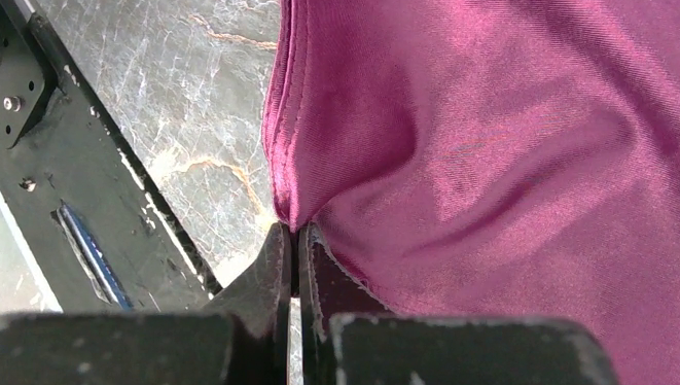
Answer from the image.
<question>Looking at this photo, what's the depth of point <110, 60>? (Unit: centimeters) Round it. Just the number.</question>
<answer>24</answer>
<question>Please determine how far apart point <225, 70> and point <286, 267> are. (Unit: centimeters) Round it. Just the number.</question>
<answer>14</answer>
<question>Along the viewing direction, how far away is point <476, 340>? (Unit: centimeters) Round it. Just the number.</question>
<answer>3</answer>
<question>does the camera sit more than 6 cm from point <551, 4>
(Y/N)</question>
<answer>Y.</answer>
